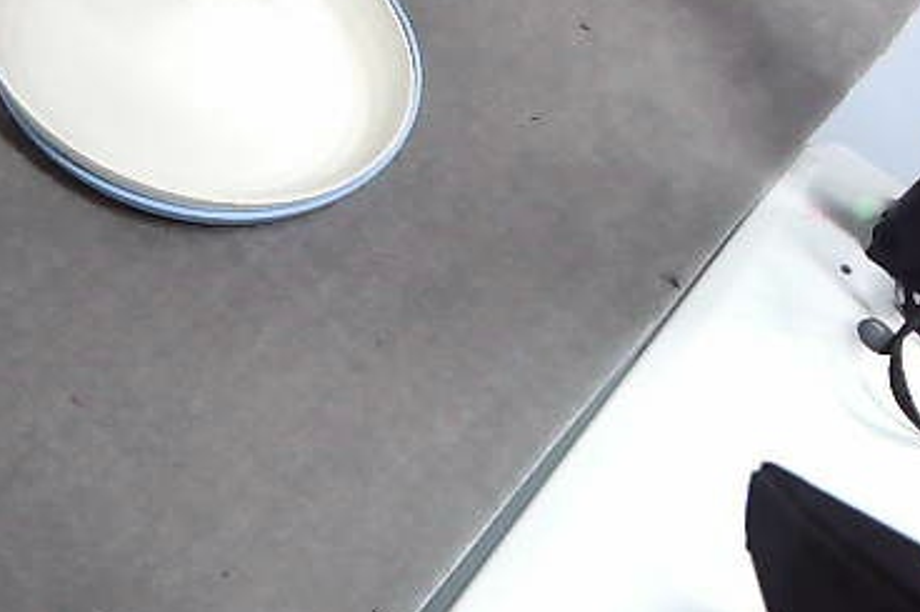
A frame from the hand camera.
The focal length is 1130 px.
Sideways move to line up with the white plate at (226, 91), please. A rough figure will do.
5 centimeters to the left
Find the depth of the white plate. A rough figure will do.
53 centimeters
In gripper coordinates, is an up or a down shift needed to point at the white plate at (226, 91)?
down
